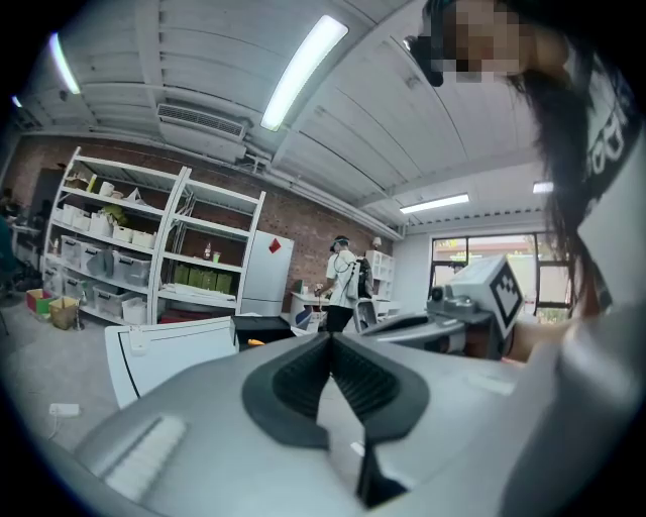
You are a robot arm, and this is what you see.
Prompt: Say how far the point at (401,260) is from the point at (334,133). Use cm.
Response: 372.1 cm

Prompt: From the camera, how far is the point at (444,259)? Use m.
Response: 3.487 m

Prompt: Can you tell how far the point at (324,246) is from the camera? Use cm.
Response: 311.2 cm

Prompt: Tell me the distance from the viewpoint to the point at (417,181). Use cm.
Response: 215.1 cm

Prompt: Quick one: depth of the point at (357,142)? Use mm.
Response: 1764 mm

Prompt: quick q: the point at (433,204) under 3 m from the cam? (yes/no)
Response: yes

